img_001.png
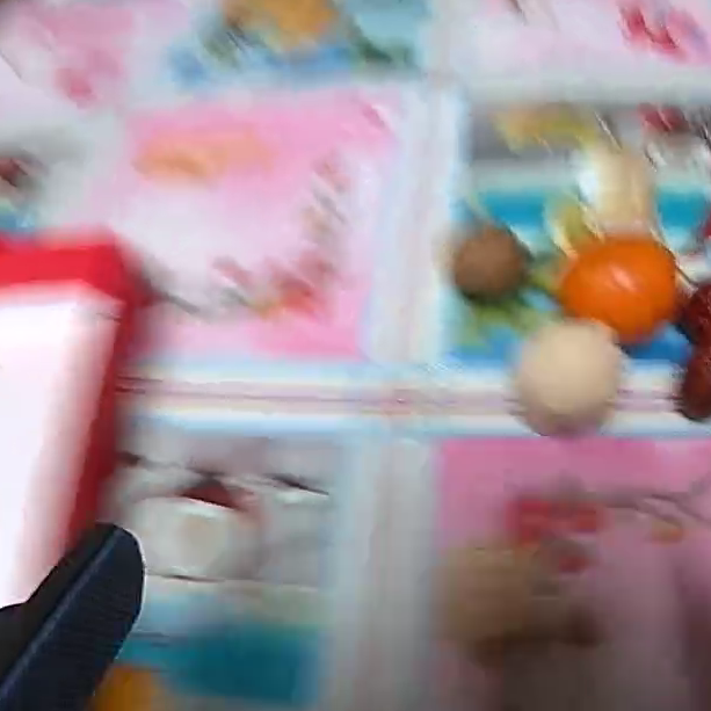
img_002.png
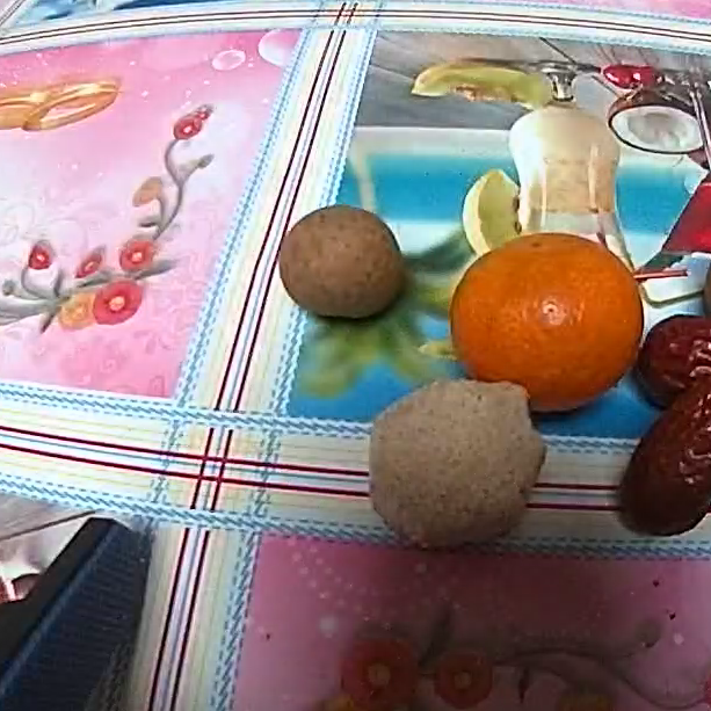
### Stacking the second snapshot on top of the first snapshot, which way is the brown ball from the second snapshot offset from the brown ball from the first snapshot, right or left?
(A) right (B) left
B

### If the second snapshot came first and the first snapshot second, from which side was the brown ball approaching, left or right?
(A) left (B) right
A

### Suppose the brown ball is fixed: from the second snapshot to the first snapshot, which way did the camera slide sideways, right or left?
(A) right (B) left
B

